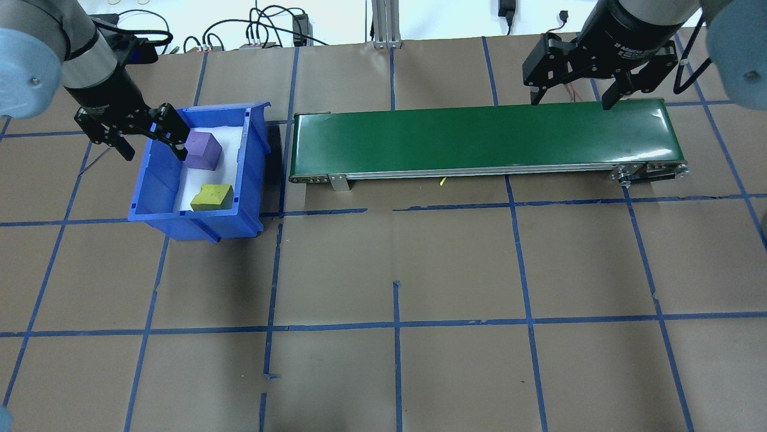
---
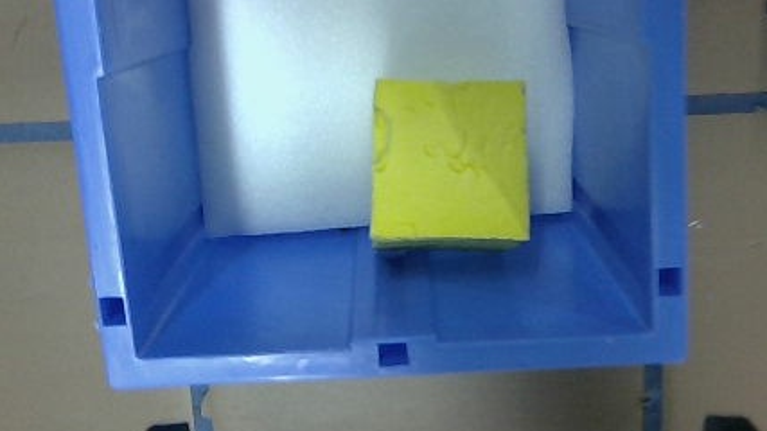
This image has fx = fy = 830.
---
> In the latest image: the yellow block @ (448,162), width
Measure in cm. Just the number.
5.8
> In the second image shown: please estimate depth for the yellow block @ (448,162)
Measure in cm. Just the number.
31.5
